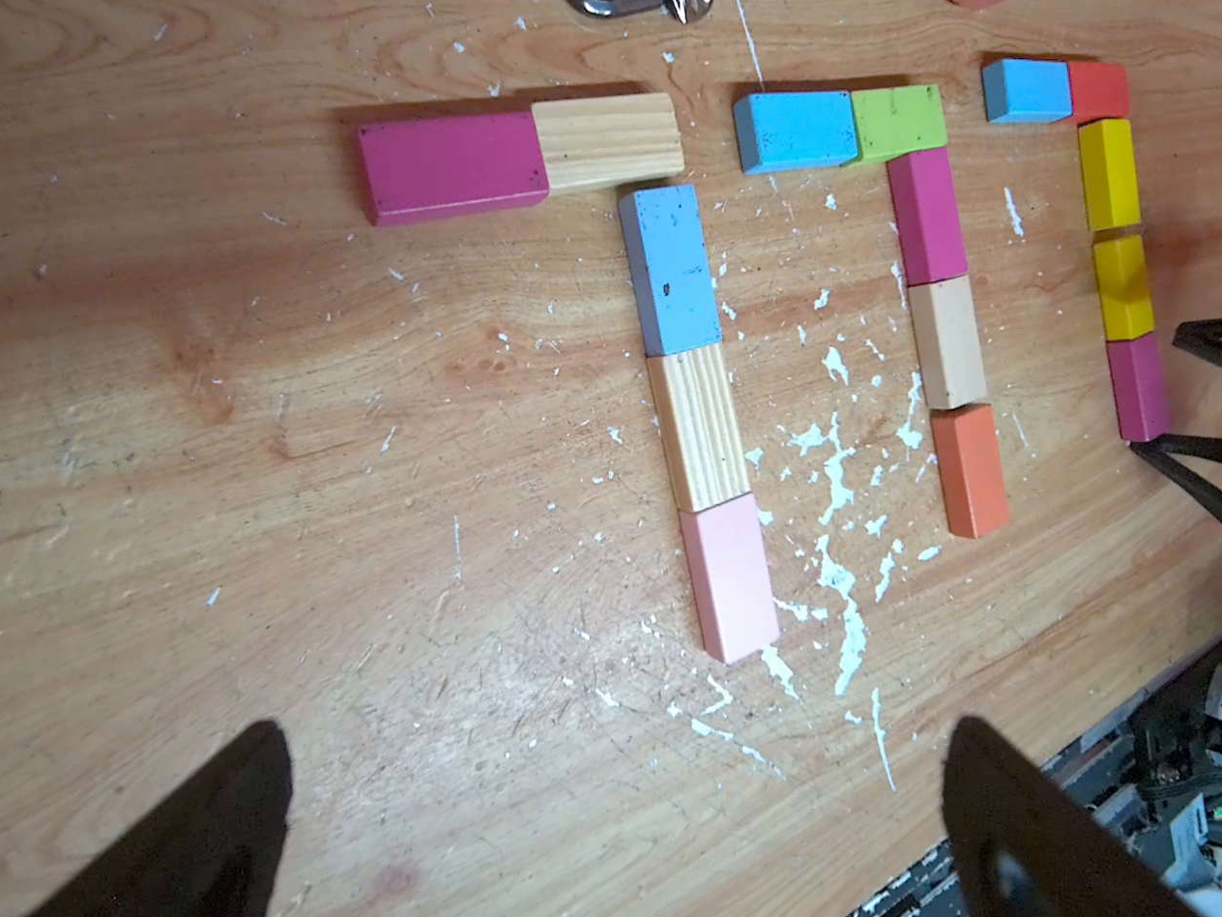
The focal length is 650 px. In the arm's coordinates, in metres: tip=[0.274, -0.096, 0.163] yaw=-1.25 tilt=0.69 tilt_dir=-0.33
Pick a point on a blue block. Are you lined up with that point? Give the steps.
Blue block: pixel (660, 223)
Where the gripper would land if it went straight down: (430, 565)
Gap right in the image ≈ 0.082 m
Gap up in the image ≈ 0.118 m
Image right, in the arm's axes = (cos(yaw), sin(yaw)) = (cos(-1.25), sin(-1.25)) = (0.315, -0.949)
Image up, in the arm's axes = (-sin(yaw), cos(yaw)) = (0.949, 0.315)
Move = gap right · image right + gap up · image up = 0.082 · (0.315, -0.949) + 0.118 · (0.949, 0.315) = (0.138, -0.041) m
Target = tip + move = (0.274, -0.096) + (0.138, -0.041) = (0.412, -0.137) m
Distance to move = √(0.138² + (-0.041)²) = 0.144 m
Lined up (within 0.02 m)? 0.144 ≥ 0.02, so no
